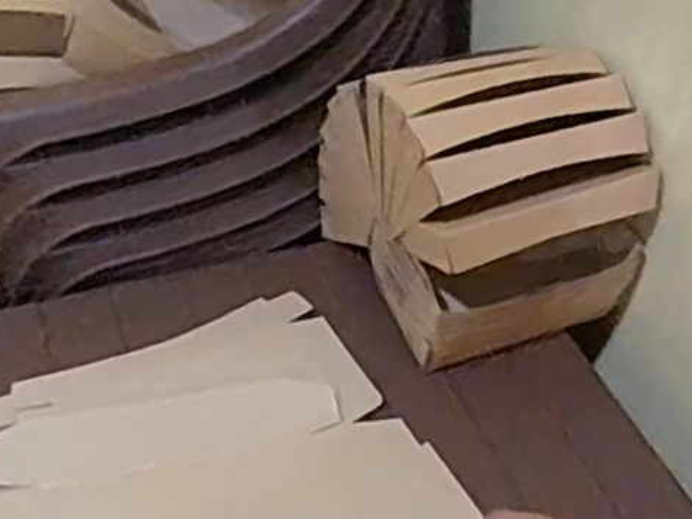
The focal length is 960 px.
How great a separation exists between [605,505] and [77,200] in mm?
483

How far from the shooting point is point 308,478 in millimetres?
656

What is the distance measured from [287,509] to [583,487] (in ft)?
0.669

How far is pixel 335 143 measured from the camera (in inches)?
30.94

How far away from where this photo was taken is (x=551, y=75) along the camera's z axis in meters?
0.695

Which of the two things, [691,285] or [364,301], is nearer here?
[691,285]

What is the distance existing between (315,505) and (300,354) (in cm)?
13.2

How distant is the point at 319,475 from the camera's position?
25.88 inches

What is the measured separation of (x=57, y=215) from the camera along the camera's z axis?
805 millimetres

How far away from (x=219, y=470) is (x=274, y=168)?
29.5 centimetres

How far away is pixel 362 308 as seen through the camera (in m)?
0.776

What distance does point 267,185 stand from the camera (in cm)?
85.5

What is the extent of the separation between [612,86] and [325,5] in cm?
25.1

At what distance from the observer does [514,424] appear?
684 mm

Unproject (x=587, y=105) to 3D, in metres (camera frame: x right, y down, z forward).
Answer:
(0.177, -0.112, 0.695)

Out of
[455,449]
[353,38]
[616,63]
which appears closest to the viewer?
[455,449]

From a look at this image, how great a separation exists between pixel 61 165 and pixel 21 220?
56 millimetres

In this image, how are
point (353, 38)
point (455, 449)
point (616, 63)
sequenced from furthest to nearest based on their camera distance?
point (353, 38) → point (616, 63) → point (455, 449)

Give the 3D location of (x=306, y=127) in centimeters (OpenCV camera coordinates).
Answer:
(-3.4, -11.6, 84.3)

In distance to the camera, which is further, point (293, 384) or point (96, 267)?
point (96, 267)

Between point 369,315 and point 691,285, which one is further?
point 369,315

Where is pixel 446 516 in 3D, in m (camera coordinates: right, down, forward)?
(0.066, 0.168, 0.624)

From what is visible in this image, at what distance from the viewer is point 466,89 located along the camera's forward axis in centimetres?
67.6
